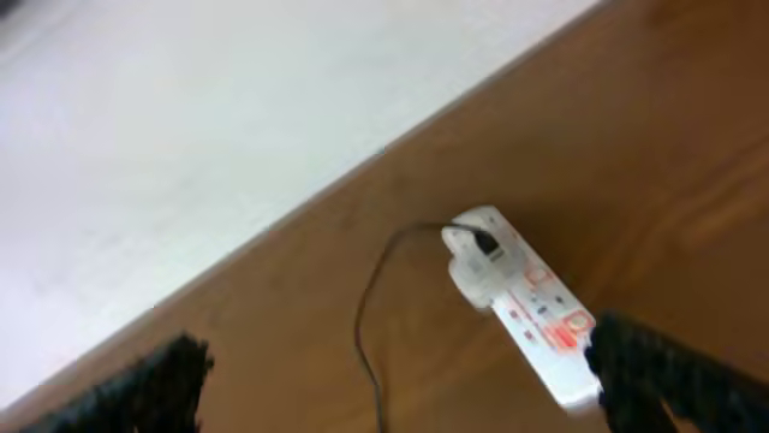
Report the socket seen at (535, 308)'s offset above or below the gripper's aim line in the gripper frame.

down by 14.6 cm

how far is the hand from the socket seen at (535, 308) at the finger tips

28.6 cm

